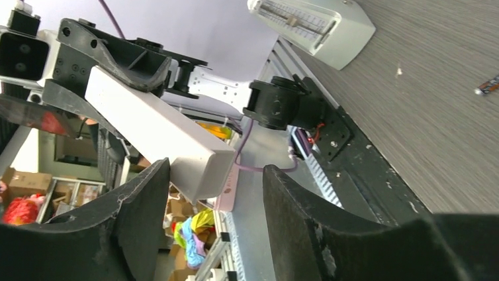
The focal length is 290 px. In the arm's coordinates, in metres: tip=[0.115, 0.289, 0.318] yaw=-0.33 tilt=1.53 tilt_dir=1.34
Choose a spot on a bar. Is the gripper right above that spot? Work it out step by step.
Bar: pixel (157, 130)
Where the gripper would land: (215, 167)
Offset right in the image ≈ -0.012 m
Offset up in the image ≈ 0.021 m
Image right, in the arm's axes = (cos(yaw), sin(yaw)) = (cos(-0.33), sin(-0.33)) = (0.946, -0.324)
Image up, in the arm's axes = (-sin(yaw), cos(yaw)) = (0.324, 0.946)
Move = offset right · image right + offset up · image up = -0.012 · (0.946, -0.324) + 0.021 · (0.324, 0.946) = (-0.005, 0.024) m
Target = tip + move = (0.115, 0.289) + (-0.005, 0.024) = (0.110, 0.313) m
Length of the move = √((-0.005)² + 0.024²) = 0.025 m
Lined up (within 0.02 m)? 0.025 ≥ 0.02, so no
